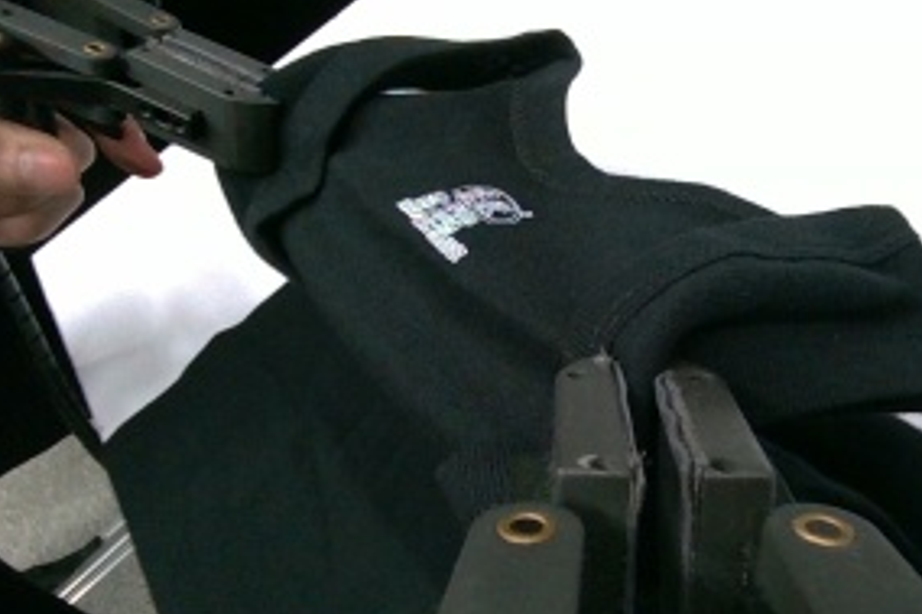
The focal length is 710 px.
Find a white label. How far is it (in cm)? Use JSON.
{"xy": [469, 219], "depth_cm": 16.1}
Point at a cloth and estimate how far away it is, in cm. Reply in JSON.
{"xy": [719, 297], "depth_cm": 10.3}
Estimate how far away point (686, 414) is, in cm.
8.6
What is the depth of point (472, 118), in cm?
18.5
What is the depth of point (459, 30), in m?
0.408
